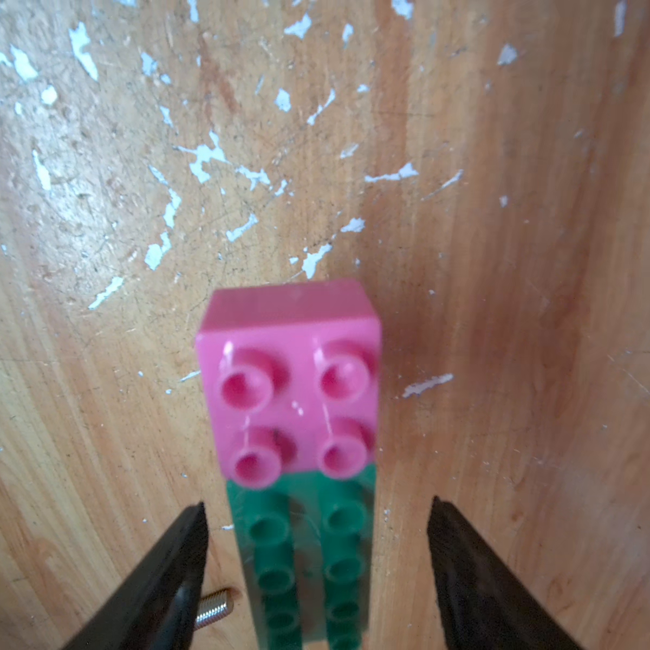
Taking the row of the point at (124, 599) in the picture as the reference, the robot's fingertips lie above it.
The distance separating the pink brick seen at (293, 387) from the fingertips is 49 mm.
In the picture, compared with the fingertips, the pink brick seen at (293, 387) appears higher.
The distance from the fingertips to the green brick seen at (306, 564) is 13 mm.
